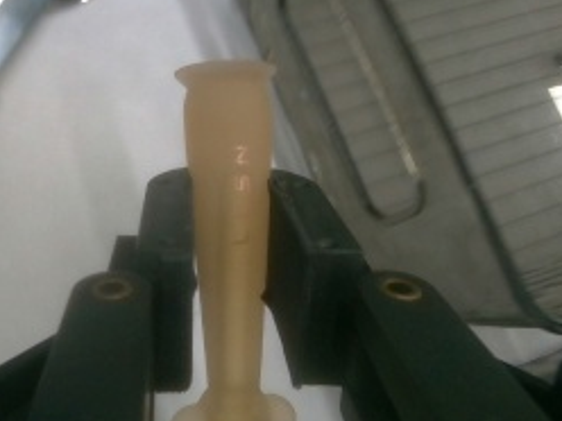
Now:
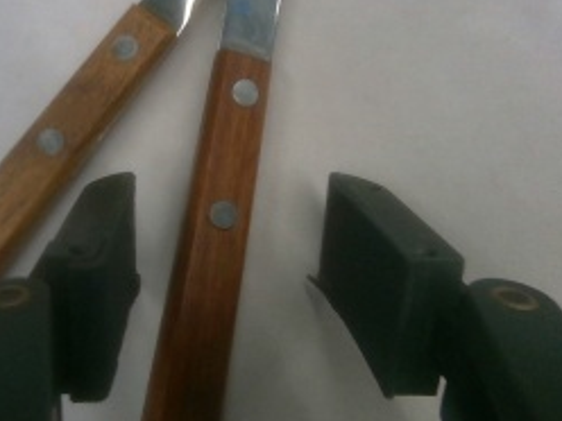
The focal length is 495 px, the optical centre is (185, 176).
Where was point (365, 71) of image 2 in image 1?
[49, 113]
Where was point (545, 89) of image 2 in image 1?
[149, 155]
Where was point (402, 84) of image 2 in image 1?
[67, 128]
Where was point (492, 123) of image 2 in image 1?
[111, 166]
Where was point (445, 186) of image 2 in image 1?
[66, 195]
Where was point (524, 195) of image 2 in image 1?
[111, 214]
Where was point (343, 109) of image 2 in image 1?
[25, 132]
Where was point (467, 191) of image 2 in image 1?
[79, 202]
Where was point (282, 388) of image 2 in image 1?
out of view
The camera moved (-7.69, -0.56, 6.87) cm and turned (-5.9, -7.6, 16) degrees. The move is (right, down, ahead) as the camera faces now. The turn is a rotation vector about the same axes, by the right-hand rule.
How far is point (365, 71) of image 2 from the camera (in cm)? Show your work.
Same point in image 1: (49, 113)
Lens distortion: small
With the camera's turn undone = (49, 113) rotated by (5.9, 7.6, -16) degrees = (97, 94)
Disparity in x = 97 - 365 = -268 px
Pixels from centre = 97 - 185 = -88 px
Depth = (focal length · move right - pixels from centre · move ahead) / disparity = (495 · (-7.69) - (-88) · 6.87) / (-268) = (-3806.55 - (-604.56)) / (-268) = -3201.99 / (-268) = 11.9 cm
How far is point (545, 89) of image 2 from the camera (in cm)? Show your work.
Same point in image 1: (149, 155)
Lens distortion: small
With the camera's turn undone = (149, 155) rotated by (5.9, 7.6, -16) degrees = (202, 106)
Disparity in x = 202 - 545 = -343 px
Pixels from centre = 202 - 185 = 17 px
Depth = (focal length · move right - pixels from centre · move ahead) / disparity = (495 · (-7.69) - 17 · 6.87) / (-343) = (-3806.55 - 116.79) / (-343) = -3923.34 / (-343) = 11.4 cm
